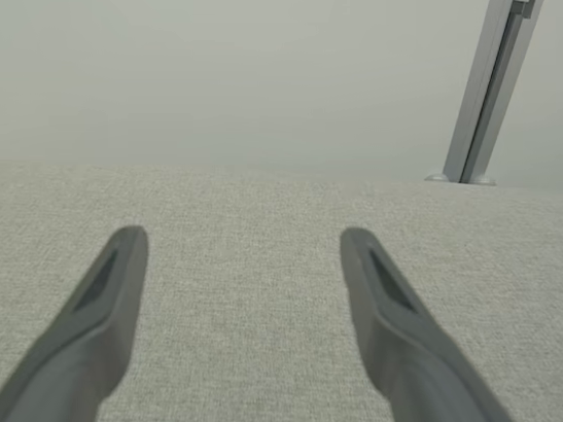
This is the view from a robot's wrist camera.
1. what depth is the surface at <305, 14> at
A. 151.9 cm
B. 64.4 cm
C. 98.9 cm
B.
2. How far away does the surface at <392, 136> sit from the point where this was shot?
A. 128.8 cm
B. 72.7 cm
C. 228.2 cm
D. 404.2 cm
B.
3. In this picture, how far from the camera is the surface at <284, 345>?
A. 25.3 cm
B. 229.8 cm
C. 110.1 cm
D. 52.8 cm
A.
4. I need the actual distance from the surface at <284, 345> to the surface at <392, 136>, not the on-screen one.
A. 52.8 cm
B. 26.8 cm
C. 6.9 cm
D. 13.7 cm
A.
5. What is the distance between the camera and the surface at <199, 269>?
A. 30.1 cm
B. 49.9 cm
A.
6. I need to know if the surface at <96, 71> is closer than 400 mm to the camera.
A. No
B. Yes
A.
